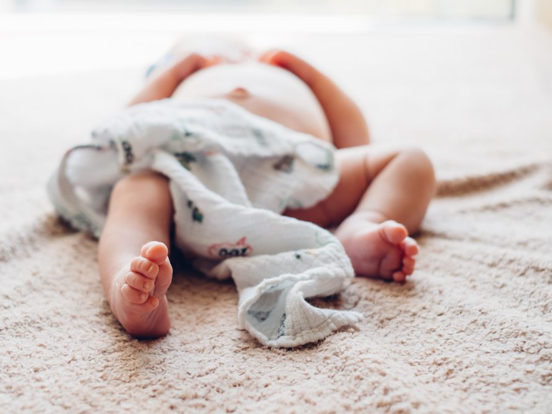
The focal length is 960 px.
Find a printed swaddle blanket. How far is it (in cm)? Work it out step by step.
Pixel: (224, 204)
Opposite edges: (101, 125), (359, 313)
Size in pixels = sqrt((359 - 101)**2 + (313 - 125)**2) = 319 px
Actual size ~ 27.7 cm
Distance = focal length * actual size / size in pixels = 960 * 27.7 / 319 = 83.4 cm
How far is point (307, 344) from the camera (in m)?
0.69
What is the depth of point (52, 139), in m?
1.13
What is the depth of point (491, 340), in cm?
67.9
